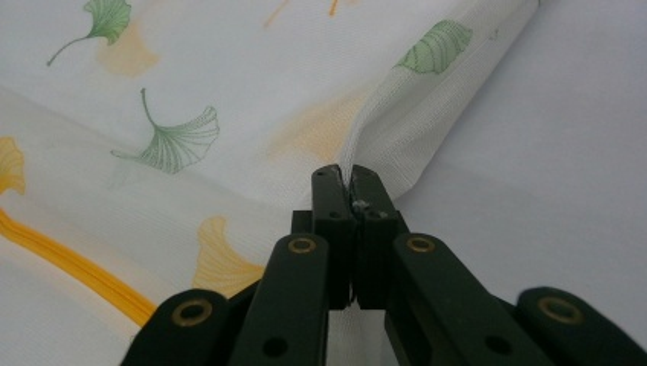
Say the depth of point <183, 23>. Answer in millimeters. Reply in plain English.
Relative to the camera, point <183, 23> sits at a depth of 208 mm.
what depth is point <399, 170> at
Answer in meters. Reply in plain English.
Measured from the camera, point <399, 170> is 0.126 m away.
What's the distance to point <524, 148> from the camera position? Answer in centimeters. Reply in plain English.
The estimated depth of point <524, 148> from the camera is 14.2 cm.
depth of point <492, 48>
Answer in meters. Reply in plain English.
Point <492, 48> sits 0.135 m from the camera.
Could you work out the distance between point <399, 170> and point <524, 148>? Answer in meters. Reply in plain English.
The 3D distance between point <399, 170> and point <524, 148> comes to 0.061 m.
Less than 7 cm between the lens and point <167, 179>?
nope
